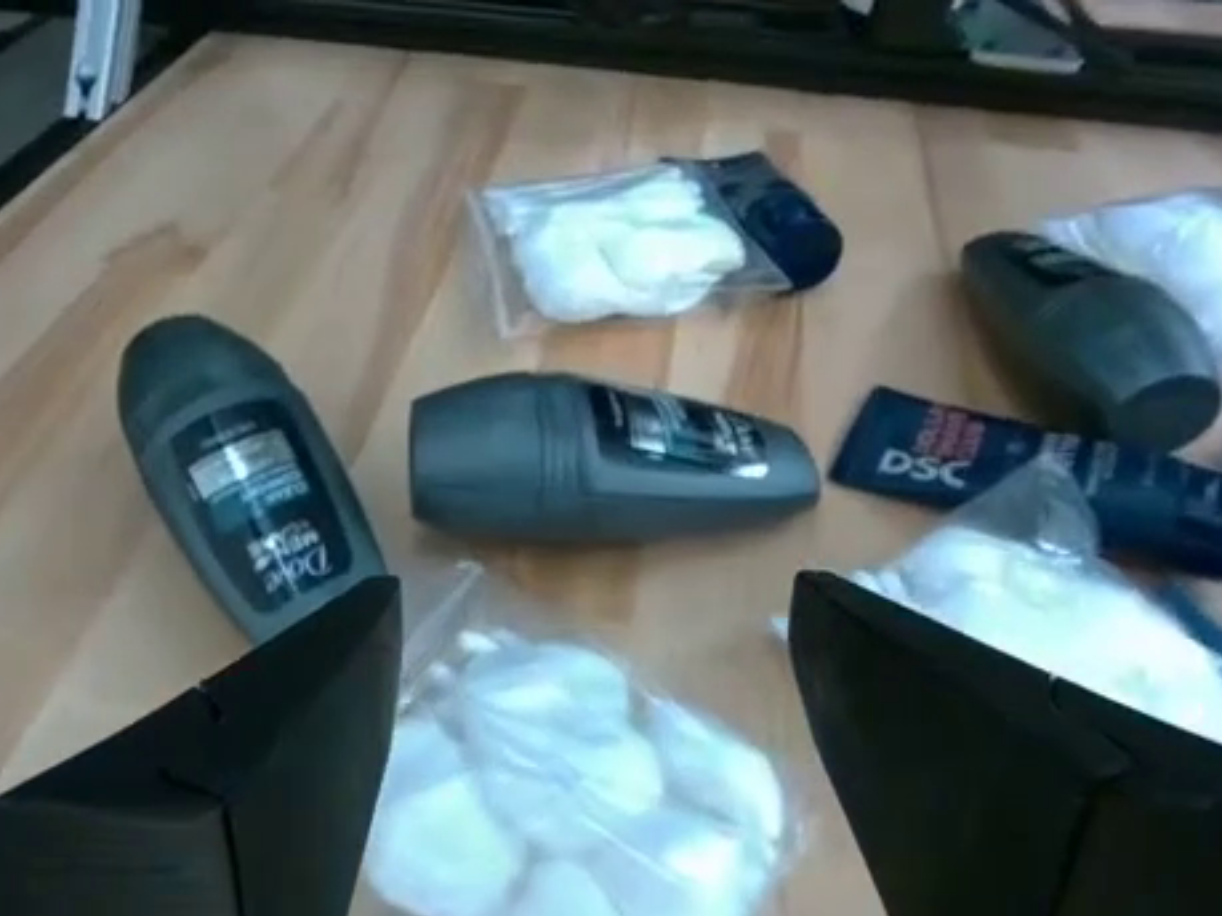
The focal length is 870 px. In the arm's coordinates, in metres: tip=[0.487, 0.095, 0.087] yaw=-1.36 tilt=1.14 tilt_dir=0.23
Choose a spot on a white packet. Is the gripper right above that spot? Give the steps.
White packet: at (581, 760)
Where the gripper would land: (599, 880)
Error right in the image ≈ -0.003 m
Error up in the image ≈ 0.022 m
Image right, in the arm's axes = (cos(yaw), sin(yaw)) = (cos(-1.36), sin(-1.36)) = (0.209, -0.978)
Image up, in the arm's axes = (-sin(yaw), cos(yaw)) = (0.978, 0.209)
Move = error right × image right + error up × image up = -0.003 × (0.209, -0.978) + 0.022 × (0.978, 0.209) = (0.021, 0.008) m
Target = tip + move = (0.487, 0.095) + (0.021, 0.008) = (0.508, 0.103) m
Length of the move = √(0.021² + 0.008²) = 0.022 m
Lined up (within 0.02 m)? 0.022 ≥ 0.02, so no
